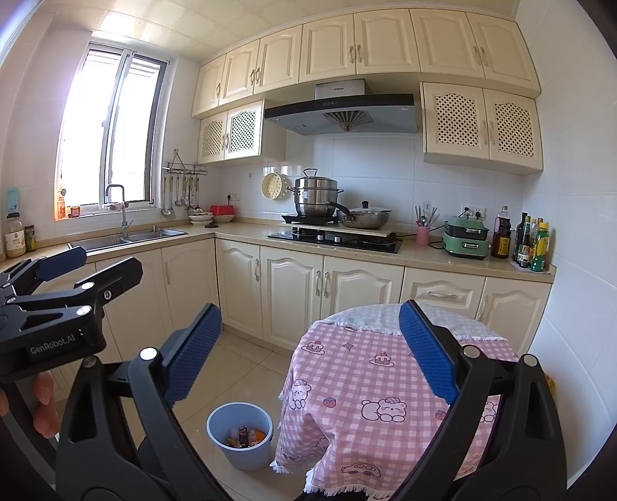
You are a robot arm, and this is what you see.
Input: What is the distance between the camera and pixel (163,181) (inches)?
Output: 65.6 inches from the camera.
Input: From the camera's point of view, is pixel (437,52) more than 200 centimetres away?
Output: No.
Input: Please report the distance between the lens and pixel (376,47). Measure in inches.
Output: 40.3 inches, roughly.
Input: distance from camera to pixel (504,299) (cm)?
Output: Depth: 81.6 centimetres.
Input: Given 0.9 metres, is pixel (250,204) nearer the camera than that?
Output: No.
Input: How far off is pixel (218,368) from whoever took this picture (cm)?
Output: Close to 126.0 centimetres.
